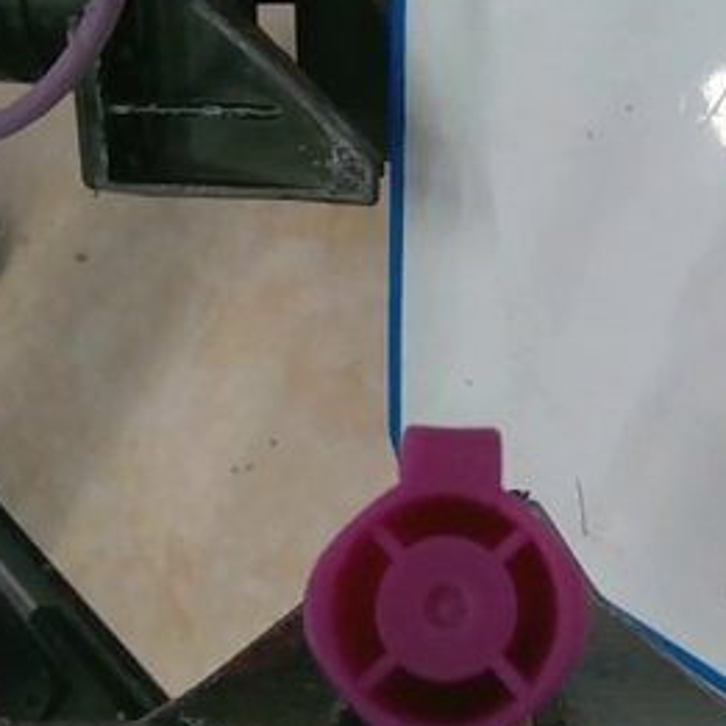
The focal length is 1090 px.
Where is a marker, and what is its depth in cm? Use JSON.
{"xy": [440, 624], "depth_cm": 7.3}
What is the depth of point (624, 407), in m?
0.299
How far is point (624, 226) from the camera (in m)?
0.278
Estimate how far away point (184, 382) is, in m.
0.495
